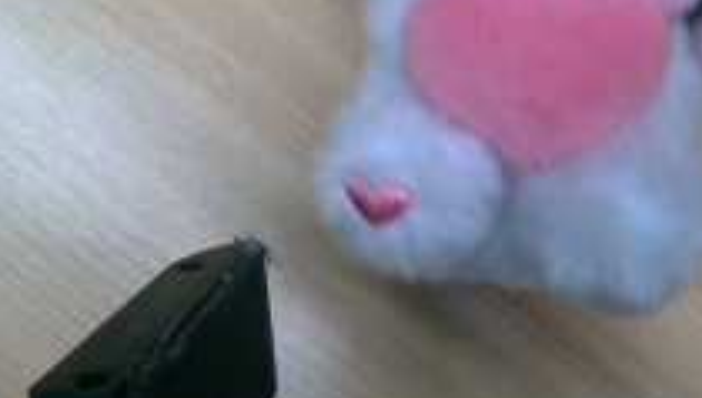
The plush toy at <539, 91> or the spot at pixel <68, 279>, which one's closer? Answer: plush toy at <539, 91>
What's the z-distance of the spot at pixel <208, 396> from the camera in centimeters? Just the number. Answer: 8.2
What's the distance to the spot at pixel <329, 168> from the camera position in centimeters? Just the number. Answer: 9.0
